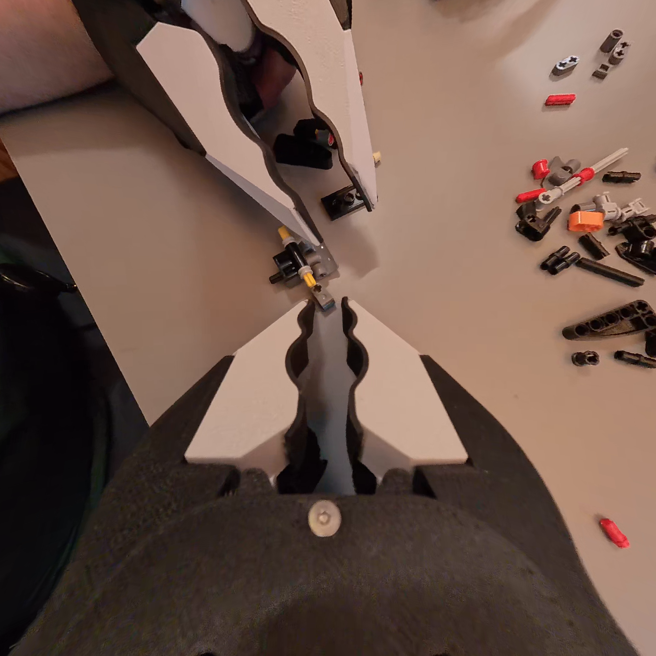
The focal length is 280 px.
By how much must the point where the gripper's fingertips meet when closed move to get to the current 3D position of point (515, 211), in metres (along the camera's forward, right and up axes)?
(0.010, 0.110, 0.054)

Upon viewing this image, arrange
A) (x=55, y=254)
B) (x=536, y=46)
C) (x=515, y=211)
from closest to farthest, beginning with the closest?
(x=515, y=211) < (x=536, y=46) < (x=55, y=254)

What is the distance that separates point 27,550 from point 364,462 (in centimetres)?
24.2

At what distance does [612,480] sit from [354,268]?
163mm

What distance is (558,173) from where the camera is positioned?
158mm

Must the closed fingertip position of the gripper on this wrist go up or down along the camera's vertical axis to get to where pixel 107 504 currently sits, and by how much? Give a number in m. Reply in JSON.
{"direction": "down", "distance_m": 0.050}

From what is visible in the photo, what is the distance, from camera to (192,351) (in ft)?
0.529

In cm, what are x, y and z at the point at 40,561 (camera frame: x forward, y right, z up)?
(18.3, -19.1, -15.5)

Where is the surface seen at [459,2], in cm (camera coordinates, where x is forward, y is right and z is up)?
(20.1, 9.6, 23.8)

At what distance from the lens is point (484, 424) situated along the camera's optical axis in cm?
7.1

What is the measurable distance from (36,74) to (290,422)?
0.295 m

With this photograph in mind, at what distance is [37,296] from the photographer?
0.617ft

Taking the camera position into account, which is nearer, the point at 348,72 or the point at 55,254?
the point at 348,72

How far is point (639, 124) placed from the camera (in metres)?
0.168

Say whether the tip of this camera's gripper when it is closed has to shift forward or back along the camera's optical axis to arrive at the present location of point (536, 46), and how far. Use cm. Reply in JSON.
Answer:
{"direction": "forward", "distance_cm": 3.5}

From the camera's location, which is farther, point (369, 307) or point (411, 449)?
point (369, 307)

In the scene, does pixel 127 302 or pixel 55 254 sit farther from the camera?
pixel 55 254

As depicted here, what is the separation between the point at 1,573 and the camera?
0.158 metres

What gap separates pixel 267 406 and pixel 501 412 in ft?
0.409

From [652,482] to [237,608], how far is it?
7.39 inches

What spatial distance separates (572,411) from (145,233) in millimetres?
267

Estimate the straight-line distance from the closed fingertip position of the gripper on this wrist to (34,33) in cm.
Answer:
24.3

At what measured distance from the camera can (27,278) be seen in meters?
0.182

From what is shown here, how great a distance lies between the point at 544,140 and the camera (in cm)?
17.1

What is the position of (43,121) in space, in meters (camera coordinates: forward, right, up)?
(0.210, -0.217, 0.158)

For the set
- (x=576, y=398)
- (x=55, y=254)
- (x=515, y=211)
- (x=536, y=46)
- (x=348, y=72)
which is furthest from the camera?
(x=55, y=254)

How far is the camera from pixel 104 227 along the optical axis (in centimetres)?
18.5
